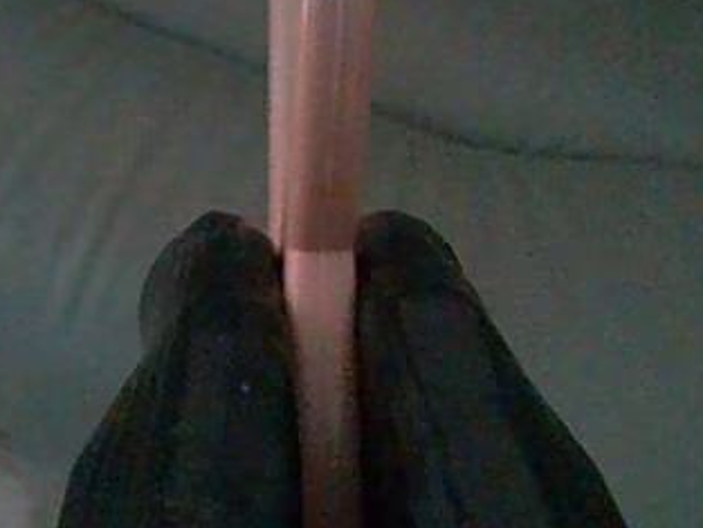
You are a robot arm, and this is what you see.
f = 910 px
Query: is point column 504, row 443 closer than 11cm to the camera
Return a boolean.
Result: true
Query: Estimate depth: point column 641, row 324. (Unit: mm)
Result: around 406mm
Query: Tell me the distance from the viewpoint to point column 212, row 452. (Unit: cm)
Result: around 6cm
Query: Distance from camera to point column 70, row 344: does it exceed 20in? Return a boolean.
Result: false
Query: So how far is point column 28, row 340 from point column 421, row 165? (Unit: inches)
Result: around 8in
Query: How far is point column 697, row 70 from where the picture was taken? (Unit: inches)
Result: around 22in
